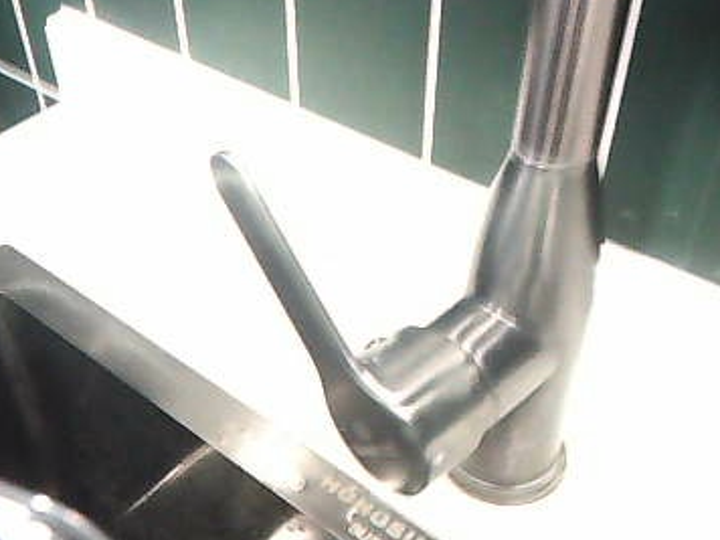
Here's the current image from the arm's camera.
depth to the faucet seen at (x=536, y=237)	273 millimetres
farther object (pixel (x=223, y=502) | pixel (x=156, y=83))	pixel (x=156, y=83)
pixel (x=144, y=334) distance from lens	414 millimetres
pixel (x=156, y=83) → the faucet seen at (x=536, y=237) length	291 millimetres
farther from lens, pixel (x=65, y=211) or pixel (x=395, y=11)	pixel (x=65, y=211)
